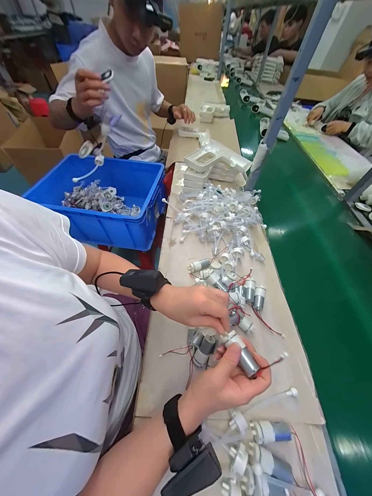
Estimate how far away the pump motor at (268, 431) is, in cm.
29.3
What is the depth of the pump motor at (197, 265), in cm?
48.4
